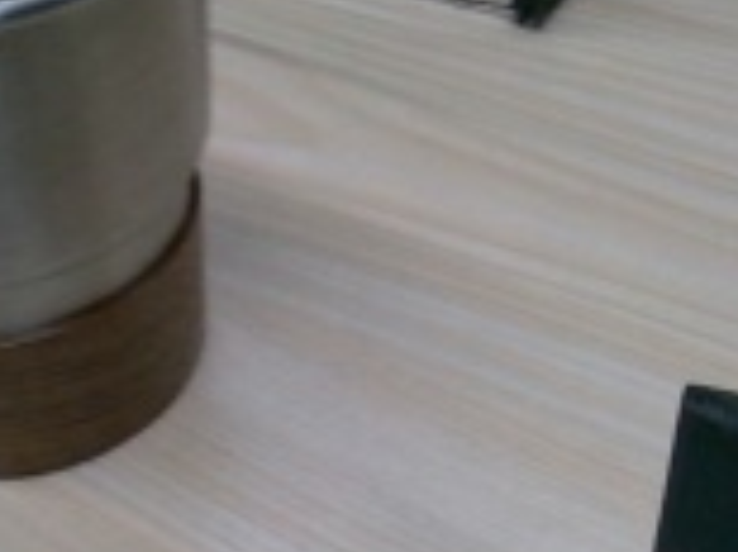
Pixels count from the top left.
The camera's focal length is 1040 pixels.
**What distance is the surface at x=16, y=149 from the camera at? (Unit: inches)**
approximately 4.7 inches

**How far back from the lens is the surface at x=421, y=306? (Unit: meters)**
approximately 0.197 meters

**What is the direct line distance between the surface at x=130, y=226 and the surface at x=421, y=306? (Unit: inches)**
approximately 2.8 inches

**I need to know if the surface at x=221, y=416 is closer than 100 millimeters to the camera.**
no

